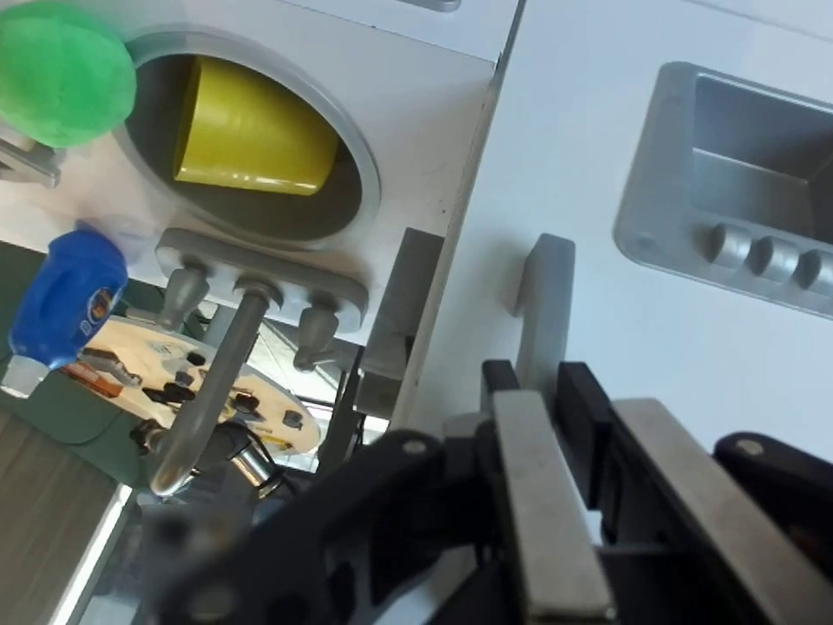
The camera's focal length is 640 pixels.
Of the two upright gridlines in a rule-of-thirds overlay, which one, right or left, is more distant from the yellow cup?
Right.
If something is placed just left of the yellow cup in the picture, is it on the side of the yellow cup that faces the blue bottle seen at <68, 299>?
Yes.
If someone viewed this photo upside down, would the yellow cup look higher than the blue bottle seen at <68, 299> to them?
No.
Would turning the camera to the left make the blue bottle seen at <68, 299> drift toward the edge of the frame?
No.
